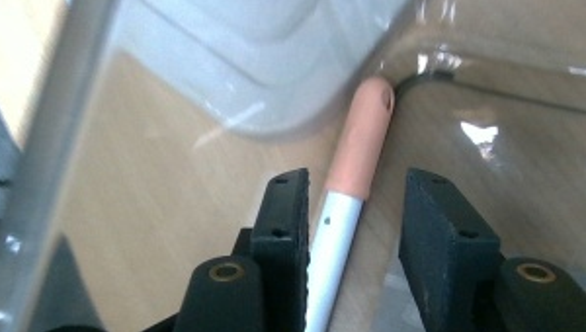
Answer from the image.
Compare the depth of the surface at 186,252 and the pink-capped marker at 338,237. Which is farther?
Between the pink-capped marker at 338,237 and the surface at 186,252, the one that lies farther from the camera is the surface at 186,252.
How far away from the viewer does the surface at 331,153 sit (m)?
The camera is separated from the surface at 331,153 by 0.182 meters.
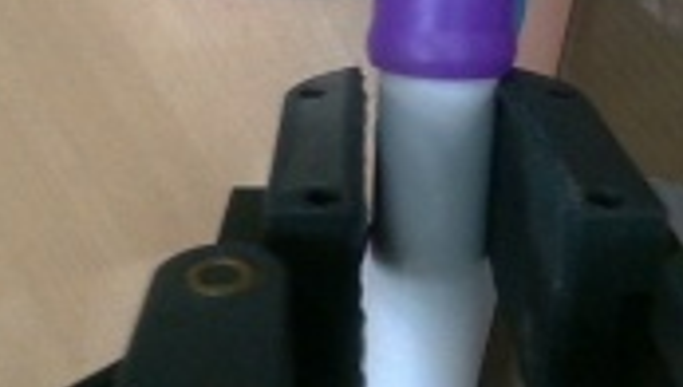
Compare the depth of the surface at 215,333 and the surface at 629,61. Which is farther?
Between the surface at 629,61 and the surface at 215,333, the one that lies farther from the camera is the surface at 629,61.
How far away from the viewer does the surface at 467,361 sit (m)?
The camera is separated from the surface at 467,361 by 0.101 meters.
